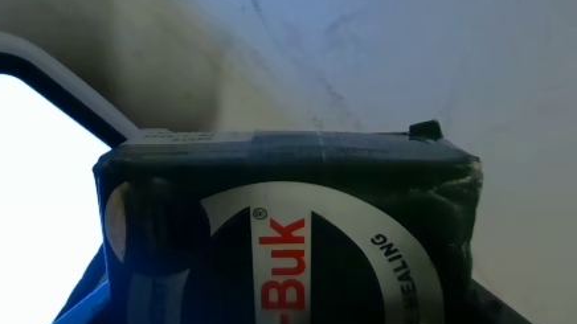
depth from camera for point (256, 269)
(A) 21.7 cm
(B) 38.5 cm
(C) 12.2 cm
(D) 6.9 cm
D
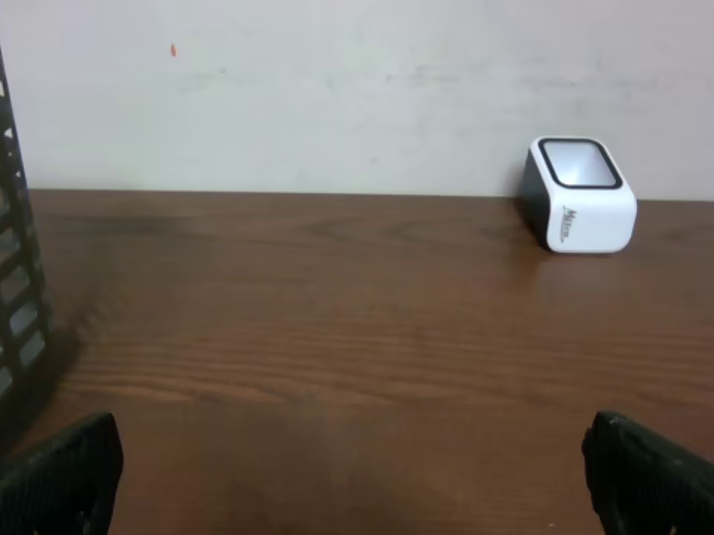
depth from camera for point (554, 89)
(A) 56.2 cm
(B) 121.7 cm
A
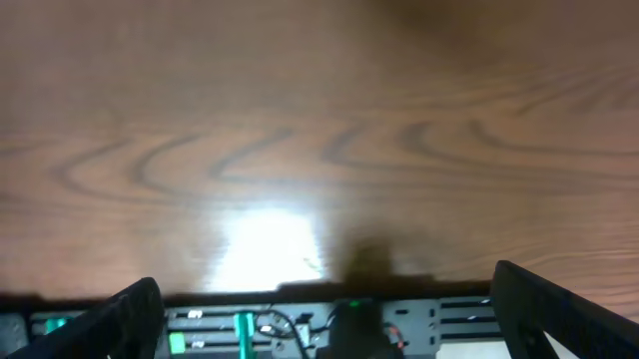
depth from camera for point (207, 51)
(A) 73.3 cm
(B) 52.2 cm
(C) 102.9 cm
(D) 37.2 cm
D
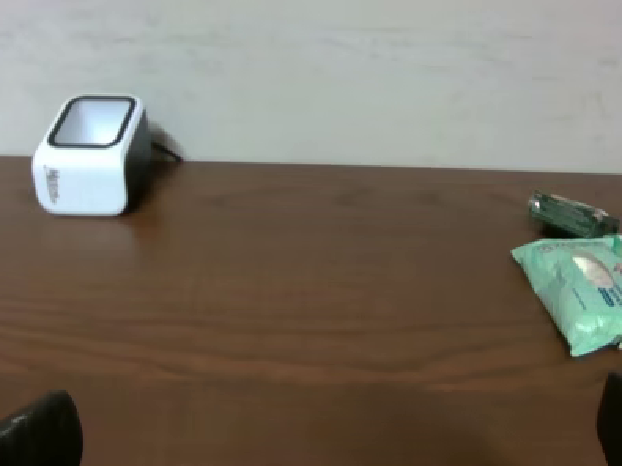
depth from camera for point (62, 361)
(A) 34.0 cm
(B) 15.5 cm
A
